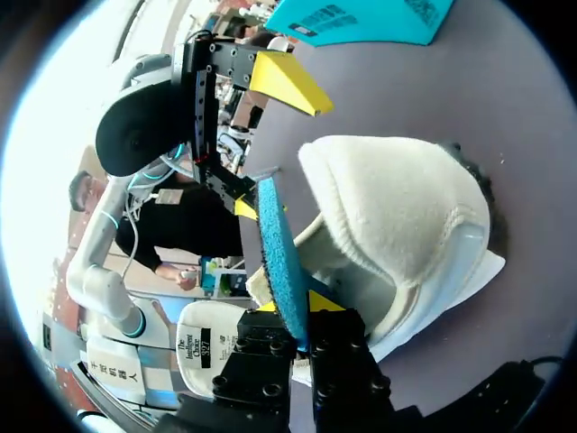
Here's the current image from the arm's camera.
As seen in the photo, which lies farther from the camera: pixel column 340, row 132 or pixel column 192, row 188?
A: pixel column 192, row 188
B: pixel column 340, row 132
A
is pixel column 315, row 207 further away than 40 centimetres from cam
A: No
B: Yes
A
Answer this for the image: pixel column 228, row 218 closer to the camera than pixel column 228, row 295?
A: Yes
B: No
A
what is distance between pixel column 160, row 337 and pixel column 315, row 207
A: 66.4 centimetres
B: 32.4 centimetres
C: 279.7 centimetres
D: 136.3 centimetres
A
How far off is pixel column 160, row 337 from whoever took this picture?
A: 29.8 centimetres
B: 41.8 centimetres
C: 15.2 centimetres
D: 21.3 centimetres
B
